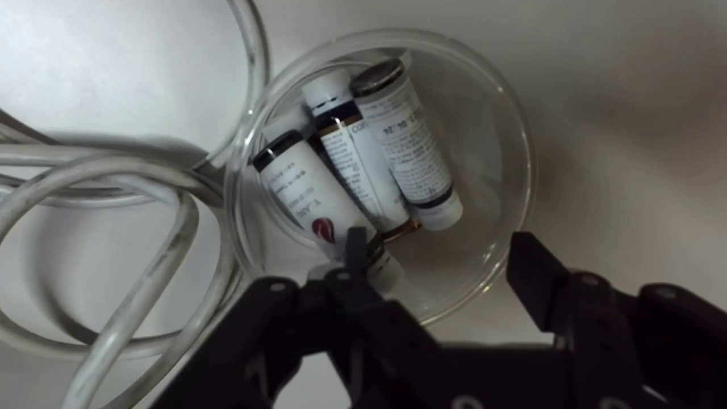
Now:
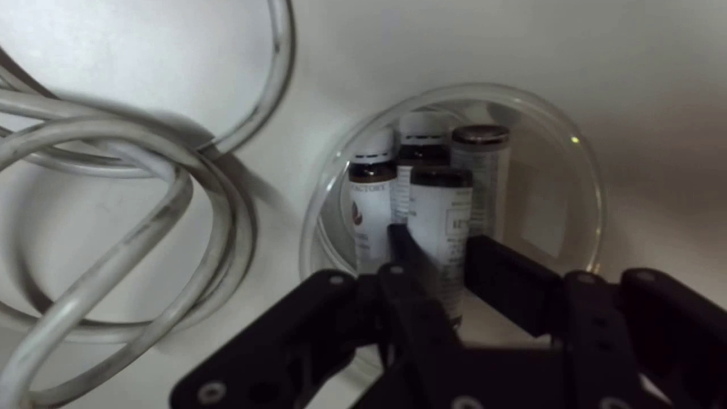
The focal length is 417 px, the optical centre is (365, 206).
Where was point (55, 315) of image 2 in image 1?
[101, 348]
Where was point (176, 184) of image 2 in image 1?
[182, 210]
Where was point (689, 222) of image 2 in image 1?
[670, 160]
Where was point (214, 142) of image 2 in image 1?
[209, 159]
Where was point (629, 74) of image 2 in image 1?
[596, 27]
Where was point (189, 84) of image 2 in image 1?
[174, 107]
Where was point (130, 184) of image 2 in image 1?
[136, 209]
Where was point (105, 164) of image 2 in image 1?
[110, 195]
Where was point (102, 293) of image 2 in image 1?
[137, 323]
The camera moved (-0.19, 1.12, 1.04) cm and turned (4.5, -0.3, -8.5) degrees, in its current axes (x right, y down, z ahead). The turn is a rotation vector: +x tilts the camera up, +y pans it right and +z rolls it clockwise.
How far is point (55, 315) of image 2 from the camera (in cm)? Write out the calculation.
Same point in image 1: (101, 348)
Lens distortion: small
With the camera's turn undone = (101, 348) rotated by (-4.5, 0.3, 8.5) degrees = (76, 343)
Parallax in y = 343 - 315 = 28 px
Pixels from centre = 343 - 206 = 137 px
Depth = (focal length * move down - pixels from centre * move ahead) / parallax = (417 * 1.12 - 137 * 1.04) / 28 = (467.04 - 142.48) / 28 = 324.56 / 28 = 11.6 cm
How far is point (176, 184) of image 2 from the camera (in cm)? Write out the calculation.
Same point in image 1: (182, 210)
Lens distortion: small
With the camera's turn undone = (182, 210) rotated by (-4.5, 0.3, 8.5) degrees = (183, 216)
Parallax in y = 216 - 184 = 32 px
Pixels from centre = 216 - 206 = 10 px
Depth = (focal length * move down - pixels from centre * move ahead) / parallax = (417 * 1.12 - 10 * 1.04) / 32 = (467.04 - 10.4) / 32 = 456.64 / 32 = 14.3 cm
